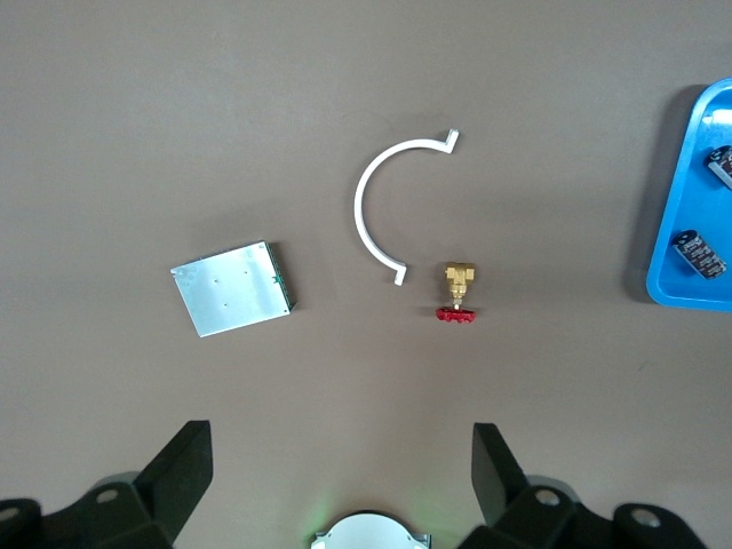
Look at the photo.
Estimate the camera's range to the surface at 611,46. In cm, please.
Somewhere near 49.8 centimetres.
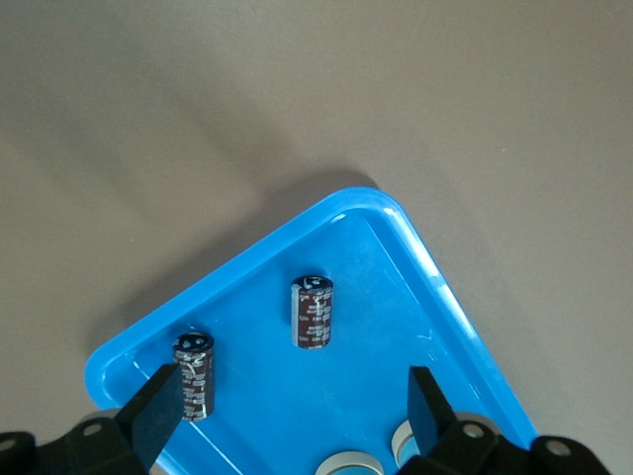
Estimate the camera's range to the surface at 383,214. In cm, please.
Somewhere near 24.6 centimetres.
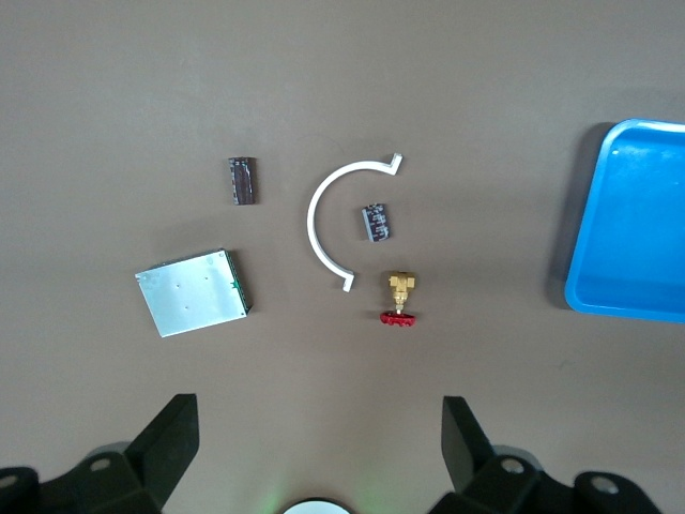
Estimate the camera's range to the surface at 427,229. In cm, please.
Somewhere near 58.5 centimetres.
